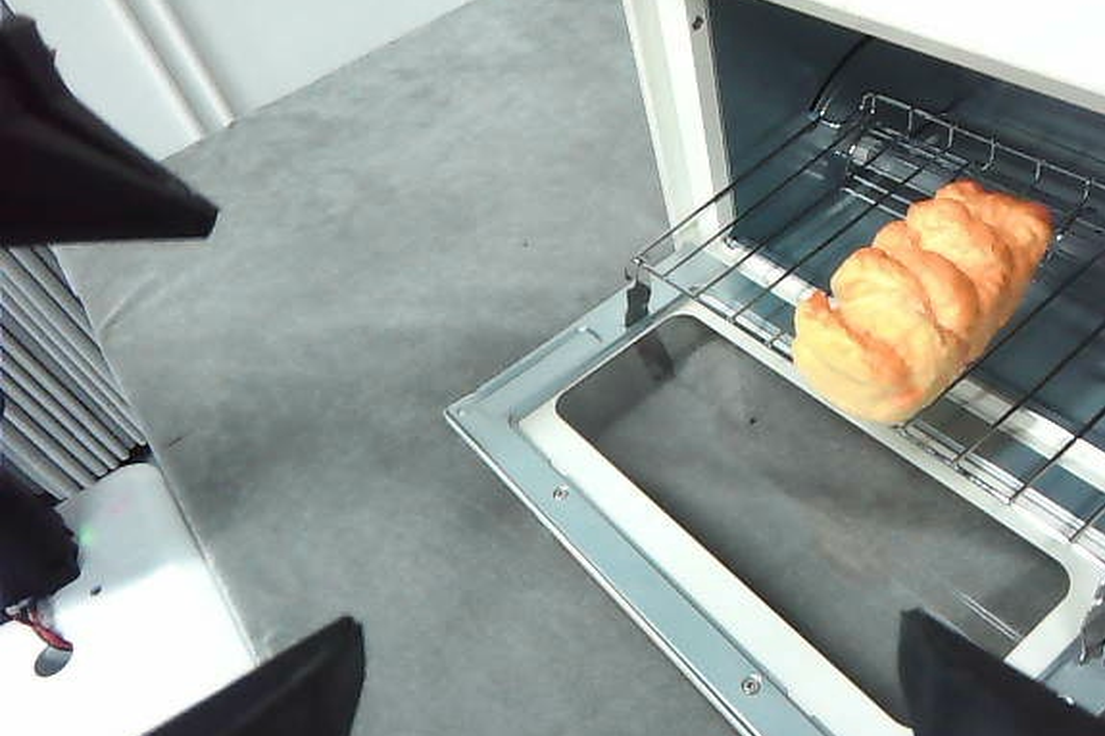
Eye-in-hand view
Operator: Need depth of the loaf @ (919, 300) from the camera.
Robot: 11.9 in
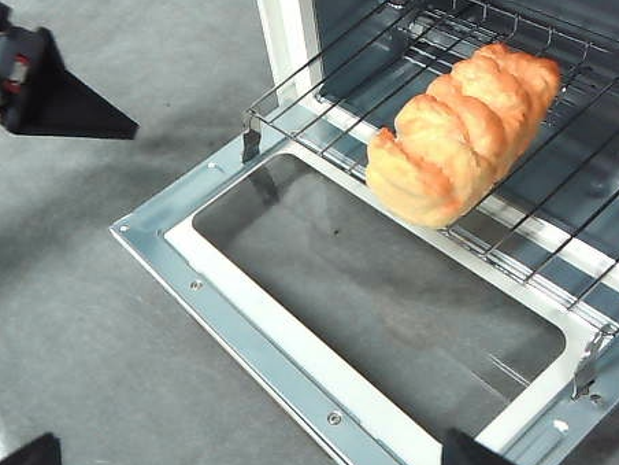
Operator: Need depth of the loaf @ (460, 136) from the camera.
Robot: 11.4 in
